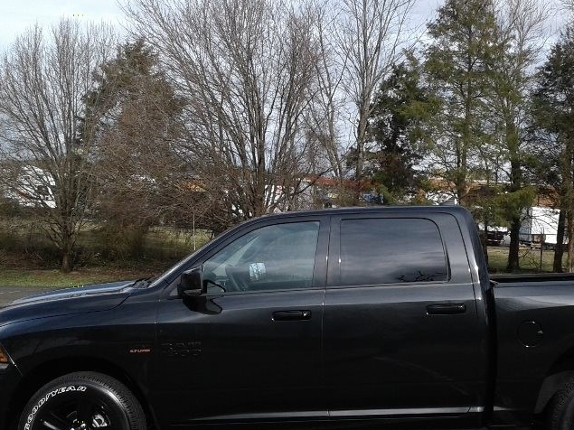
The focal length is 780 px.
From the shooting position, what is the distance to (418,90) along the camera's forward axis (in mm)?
33109

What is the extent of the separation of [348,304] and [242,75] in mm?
18953

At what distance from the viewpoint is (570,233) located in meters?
34.3

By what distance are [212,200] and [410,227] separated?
18.9 metres

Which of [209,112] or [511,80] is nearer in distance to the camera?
[209,112]

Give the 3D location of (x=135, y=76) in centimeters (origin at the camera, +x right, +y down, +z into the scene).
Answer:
(-530, -487, 2762)

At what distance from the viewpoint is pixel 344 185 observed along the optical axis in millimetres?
26955

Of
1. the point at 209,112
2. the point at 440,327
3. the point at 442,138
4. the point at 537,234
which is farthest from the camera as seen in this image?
the point at 537,234

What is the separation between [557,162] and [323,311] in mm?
31150

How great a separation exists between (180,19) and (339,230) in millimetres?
19205

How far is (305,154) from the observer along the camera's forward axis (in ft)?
80.7

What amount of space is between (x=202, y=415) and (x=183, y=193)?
19.3 metres

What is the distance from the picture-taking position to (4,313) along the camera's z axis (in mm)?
5464

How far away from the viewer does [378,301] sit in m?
5.05

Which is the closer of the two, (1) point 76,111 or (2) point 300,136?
(2) point 300,136

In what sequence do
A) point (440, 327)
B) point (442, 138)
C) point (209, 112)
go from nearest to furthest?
1. point (440, 327)
2. point (209, 112)
3. point (442, 138)

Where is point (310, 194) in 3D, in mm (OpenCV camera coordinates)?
(777, -670, 25479)

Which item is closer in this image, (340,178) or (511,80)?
(340,178)

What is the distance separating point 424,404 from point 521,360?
27.0 inches

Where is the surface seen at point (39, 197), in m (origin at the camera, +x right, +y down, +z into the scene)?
(-10.13, -0.75, 32.97)

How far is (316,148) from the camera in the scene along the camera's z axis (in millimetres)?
24911

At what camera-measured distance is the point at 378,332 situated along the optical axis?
500 centimetres

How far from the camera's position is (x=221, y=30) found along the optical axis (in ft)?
75.4
